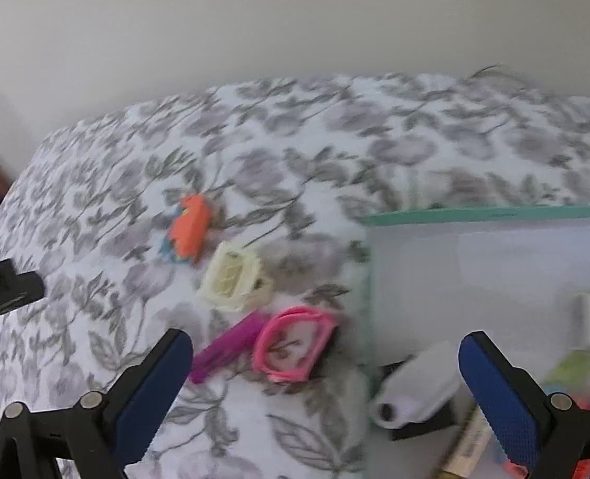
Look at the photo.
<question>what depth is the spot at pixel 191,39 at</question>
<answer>437 millimetres.</answer>
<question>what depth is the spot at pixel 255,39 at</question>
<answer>419 millimetres.</answer>
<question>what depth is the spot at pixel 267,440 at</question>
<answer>203 millimetres.</answer>
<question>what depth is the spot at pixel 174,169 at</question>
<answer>386 millimetres.</answer>
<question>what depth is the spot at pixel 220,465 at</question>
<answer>198 millimetres.</answer>
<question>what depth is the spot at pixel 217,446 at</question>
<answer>207 millimetres.</answer>
